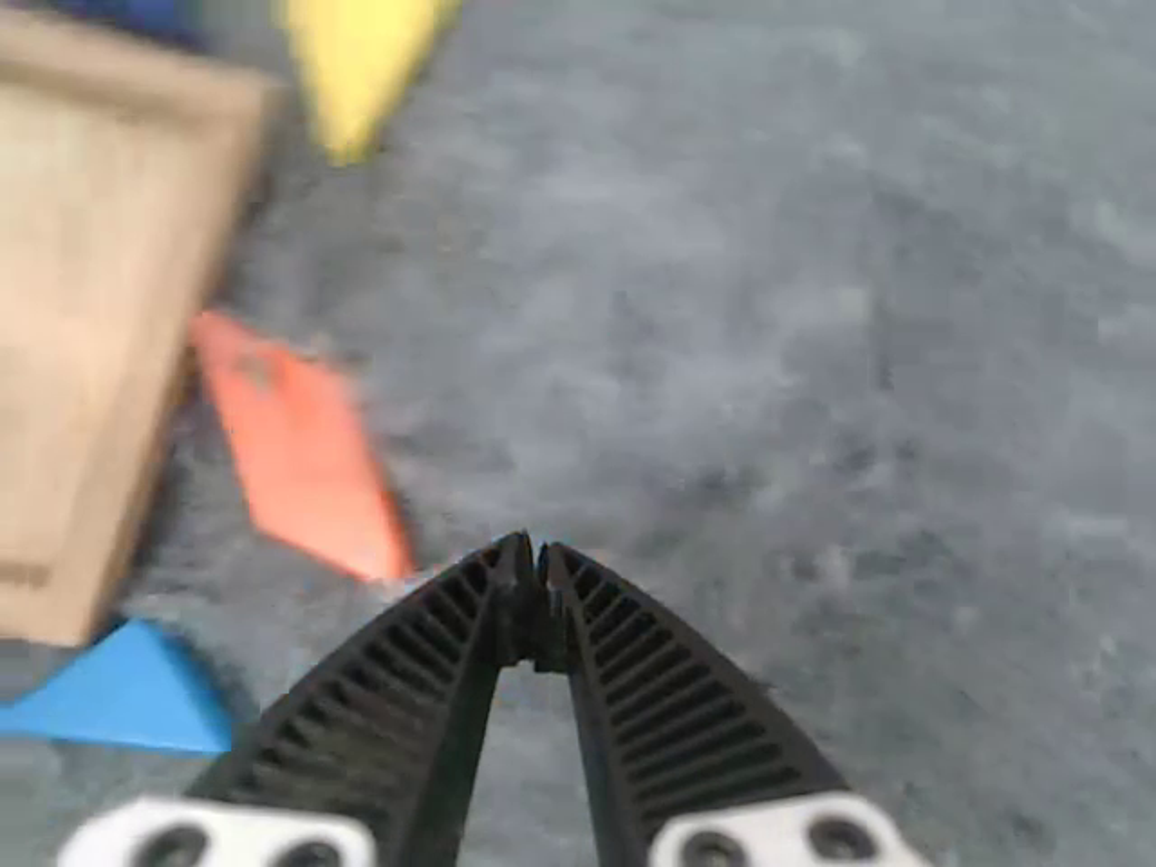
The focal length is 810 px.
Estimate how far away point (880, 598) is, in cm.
18.5
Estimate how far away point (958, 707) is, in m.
0.183
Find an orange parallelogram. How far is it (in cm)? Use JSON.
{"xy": [298, 450], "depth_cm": 16.5}
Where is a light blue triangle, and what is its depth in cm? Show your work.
Pixel: (125, 690)
Edges: (113, 744), (125, 624)
Size in pixels = √((125 - 113)² + (744 - 624)²) = 121 px
Real size ≈ 2.2 cm
Depth = focal length × real size / size in pixels = 810 × 2.2 / 121 = 14.7 cm
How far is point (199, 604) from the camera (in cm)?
16.7
